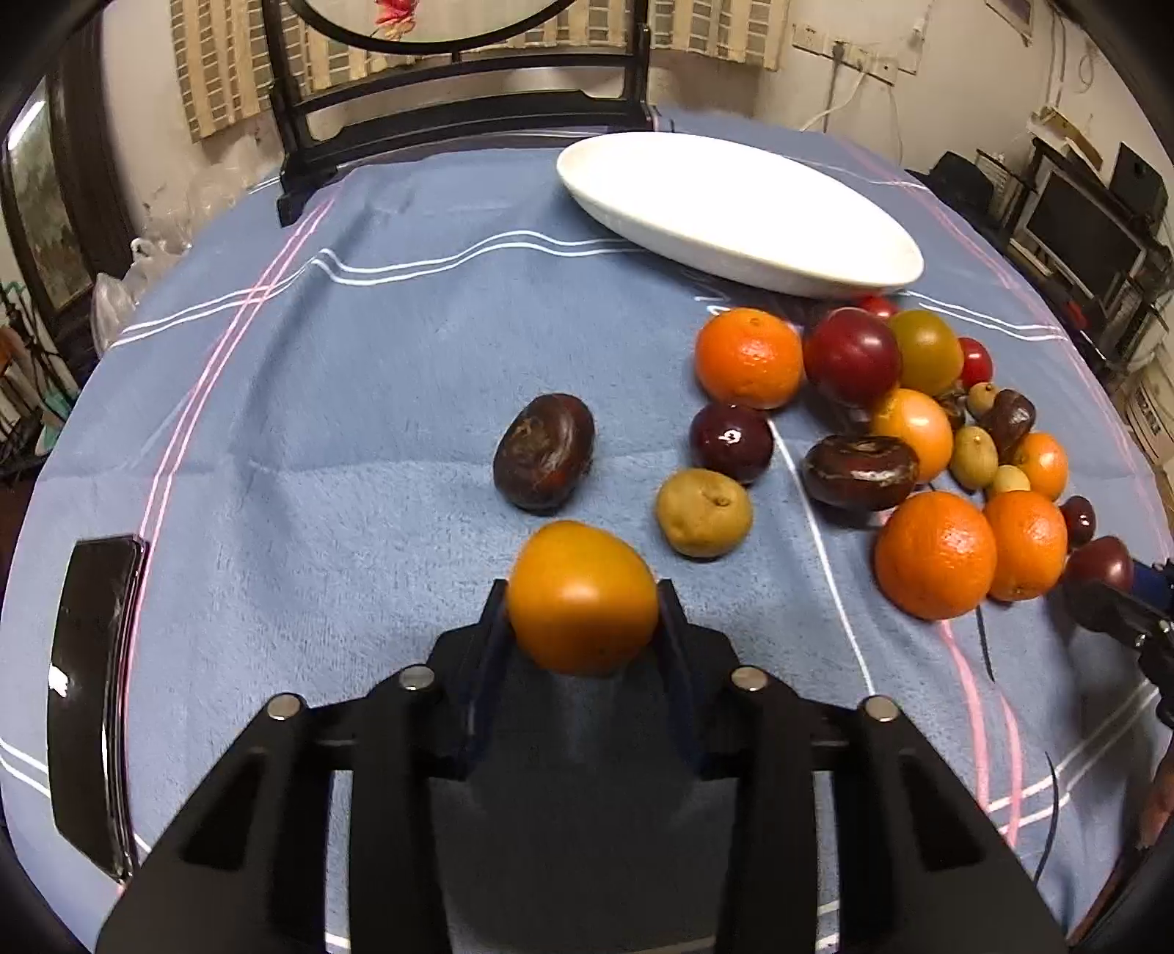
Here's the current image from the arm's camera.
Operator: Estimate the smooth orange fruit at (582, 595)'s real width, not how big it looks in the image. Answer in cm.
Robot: Roughly 3.5 cm.
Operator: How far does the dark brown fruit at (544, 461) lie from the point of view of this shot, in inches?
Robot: Depth: 5.1 in.
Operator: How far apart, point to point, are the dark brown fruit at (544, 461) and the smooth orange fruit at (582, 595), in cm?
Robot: I get 4.7 cm.
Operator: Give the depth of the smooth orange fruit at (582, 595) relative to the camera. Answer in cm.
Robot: The camera is 9.4 cm from the smooth orange fruit at (582, 595).
